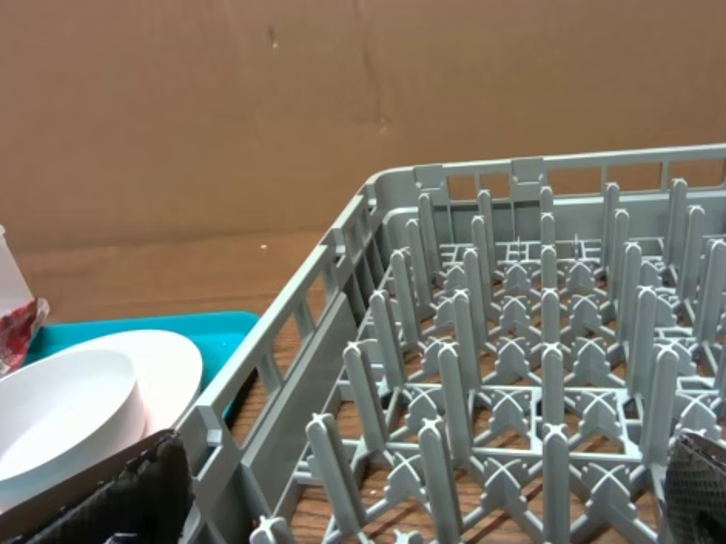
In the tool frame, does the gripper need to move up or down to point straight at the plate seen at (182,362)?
down
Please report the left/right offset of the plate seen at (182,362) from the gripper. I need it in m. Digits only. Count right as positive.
-0.196
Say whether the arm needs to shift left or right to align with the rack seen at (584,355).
right
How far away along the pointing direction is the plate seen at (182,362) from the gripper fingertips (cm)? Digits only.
26.0
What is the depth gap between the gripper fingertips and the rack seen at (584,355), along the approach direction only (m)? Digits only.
0.208
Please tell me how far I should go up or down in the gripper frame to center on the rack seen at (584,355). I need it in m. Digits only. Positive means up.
-0.114
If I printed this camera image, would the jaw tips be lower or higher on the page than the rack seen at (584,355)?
lower
